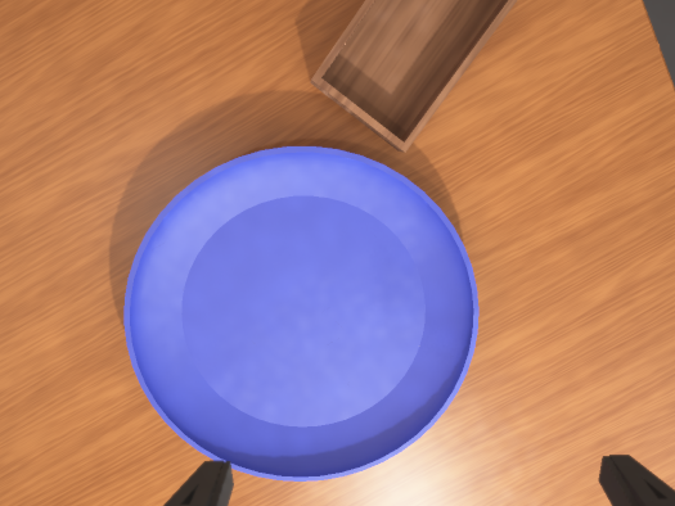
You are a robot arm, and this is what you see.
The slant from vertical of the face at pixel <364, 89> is 90 deg.
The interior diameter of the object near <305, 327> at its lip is 17.6 cm.
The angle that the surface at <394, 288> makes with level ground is 0 deg.
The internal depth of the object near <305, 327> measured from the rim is 1.6 cm.
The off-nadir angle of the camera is 12 deg.
